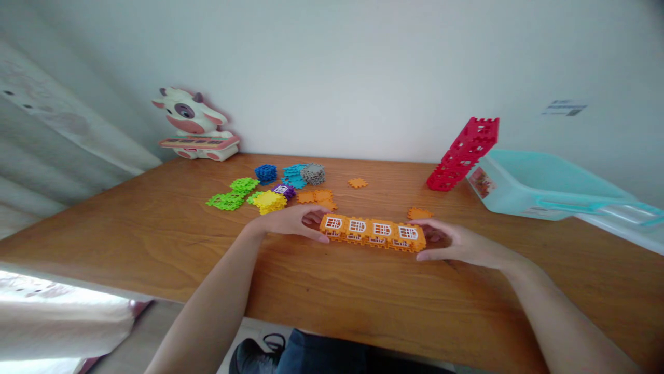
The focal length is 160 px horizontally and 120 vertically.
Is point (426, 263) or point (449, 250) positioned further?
point (426, 263)

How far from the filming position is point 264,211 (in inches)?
14.66

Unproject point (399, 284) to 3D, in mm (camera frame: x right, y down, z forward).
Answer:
(124, 232, 275)

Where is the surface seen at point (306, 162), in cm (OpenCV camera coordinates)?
(-8.7, -10.7, 66.3)

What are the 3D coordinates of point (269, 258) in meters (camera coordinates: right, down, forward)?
(-0.116, 0.202, 0.323)

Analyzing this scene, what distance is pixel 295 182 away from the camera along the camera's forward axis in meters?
0.523

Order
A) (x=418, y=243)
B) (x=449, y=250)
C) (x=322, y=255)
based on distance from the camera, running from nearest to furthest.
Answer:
(x=449, y=250), (x=418, y=243), (x=322, y=255)

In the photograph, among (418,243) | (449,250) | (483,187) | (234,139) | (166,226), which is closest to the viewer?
(449,250)

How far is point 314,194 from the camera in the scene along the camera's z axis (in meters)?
0.471

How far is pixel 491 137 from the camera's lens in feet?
1.121

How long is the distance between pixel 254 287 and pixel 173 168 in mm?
681

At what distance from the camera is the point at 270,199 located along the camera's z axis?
0.375 meters

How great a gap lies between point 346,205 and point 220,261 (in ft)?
0.977

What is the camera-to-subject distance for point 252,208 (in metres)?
0.435

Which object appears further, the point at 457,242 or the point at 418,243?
the point at 418,243

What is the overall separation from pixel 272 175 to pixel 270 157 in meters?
0.217

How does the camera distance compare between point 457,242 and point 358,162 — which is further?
point 358,162

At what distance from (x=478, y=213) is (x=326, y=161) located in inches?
19.92

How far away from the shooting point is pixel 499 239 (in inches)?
13.23

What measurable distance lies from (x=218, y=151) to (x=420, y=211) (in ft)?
2.380

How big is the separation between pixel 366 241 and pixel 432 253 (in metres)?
0.118

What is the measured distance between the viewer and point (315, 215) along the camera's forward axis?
0.396m

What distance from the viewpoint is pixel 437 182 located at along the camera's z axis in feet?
1.517
